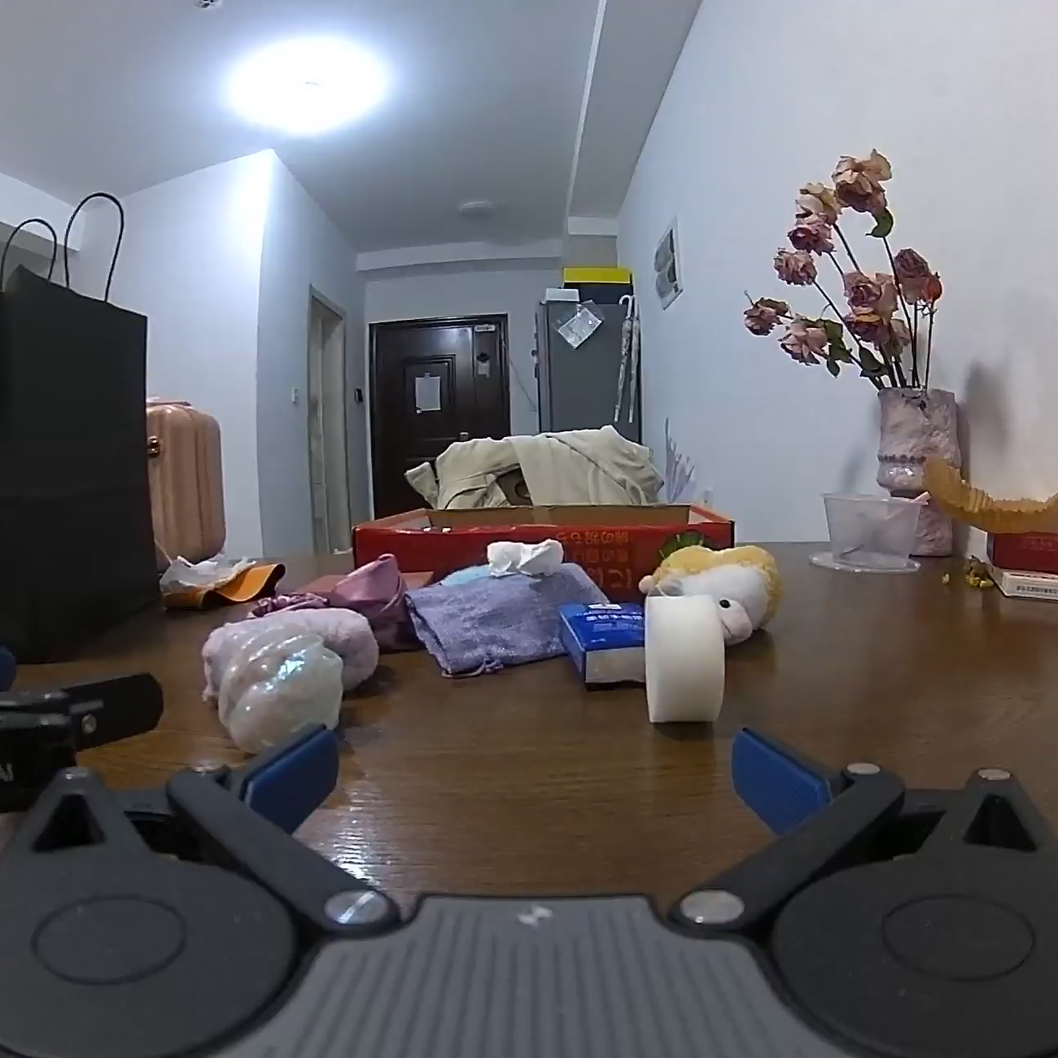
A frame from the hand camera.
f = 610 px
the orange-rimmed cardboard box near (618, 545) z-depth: 48.7 cm.
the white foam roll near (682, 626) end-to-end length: 5.5 cm.
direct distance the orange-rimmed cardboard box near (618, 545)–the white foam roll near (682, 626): 23.8 cm.
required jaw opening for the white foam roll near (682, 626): 3.5 cm.
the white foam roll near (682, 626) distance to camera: 25.4 cm.
